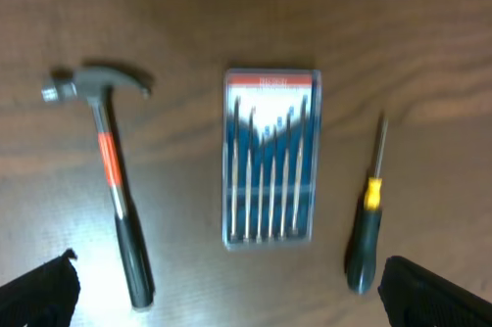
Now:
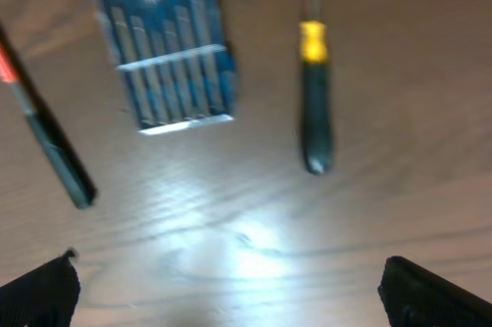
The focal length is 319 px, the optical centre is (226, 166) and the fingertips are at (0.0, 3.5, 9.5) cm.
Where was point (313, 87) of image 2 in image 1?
[369, 226]
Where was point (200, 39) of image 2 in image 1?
[295, 178]
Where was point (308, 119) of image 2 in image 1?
[358, 251]
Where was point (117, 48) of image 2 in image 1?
[228, 173]
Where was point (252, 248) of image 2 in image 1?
out of view
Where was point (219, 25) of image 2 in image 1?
[311, 170]
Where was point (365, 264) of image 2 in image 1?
out of view
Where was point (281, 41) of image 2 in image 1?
[346, 189]
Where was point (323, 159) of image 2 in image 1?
[368, 283]
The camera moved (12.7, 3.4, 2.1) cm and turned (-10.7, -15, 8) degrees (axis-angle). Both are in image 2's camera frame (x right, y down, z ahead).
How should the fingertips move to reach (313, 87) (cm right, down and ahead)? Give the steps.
In image 1: (369, 226)
Lens distortion: small
Corrected for the turn = (369, 226) rotated by (10.7, 15, -8) degrees = (487, 141)
Shift in x = 487 − 313 = 174 px
Pixels from centre = 487 − 226 = 261 px
Depth = (focal length × move right − pixels from centre × move ahead) ÷ shift = (319 × 12.7 − 261 × 2.1) ÷ 174 = (4051.3 − 548.1) ÷ 174 = 3503.2 ÷ 174 = 20.1 cm
Right of the camera = (x − centre x) × depth ÷ focal length = (313 − 226) × 20.1 ÷ 319 = 5.5 cm
Down from the camera = (y − centre y) × depth ÷ focal length = (87 − 166) × 20.1 ÷ 319 = -5.0 cm
Offset = (right, down, depth) − fingertips = (5.5, -5.0, 20.1) − (0.0, 3.5, 9.5) = (5.5, -8.5, 10.6) cm
Between the fingers? no
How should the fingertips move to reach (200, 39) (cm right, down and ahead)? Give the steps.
In image 1: (295, 178)
Lens distortion: small
Corrected for the turn = (295, 178) rotated by (10.7, 15, -8) degrees = (388, 99)
Shift in x = 388 − 200 = 188 px
Pixels from centre = 388 − 226 = 162 px
Depth = (focal length × move right − pixels from centre × move ahead) ÷ shift = (319 × 12.7 − 162 × 2.1) ÷ 188 = (4051.3 − 340.2) ÷ 188 = 3711.1 ÷ 188 = 19.7 cm
Right of the camera = (x − centre x) × depth ÷ focal length = (200 − 226) × 19.7 ÷ 319 = -1.6 cm
Down from the camera = (y − centre y) × depth ÷ focal length = (39 − 166) × 19.7 ÷ 319 = -7.8 cm
Offset = (right, down, depth) − fingertips = (-1.6, -7.8, 19.7) − (0.0, 3.5, 9.5) = (-1.6, -11.3, 10.2) cm
Between the fingers? no
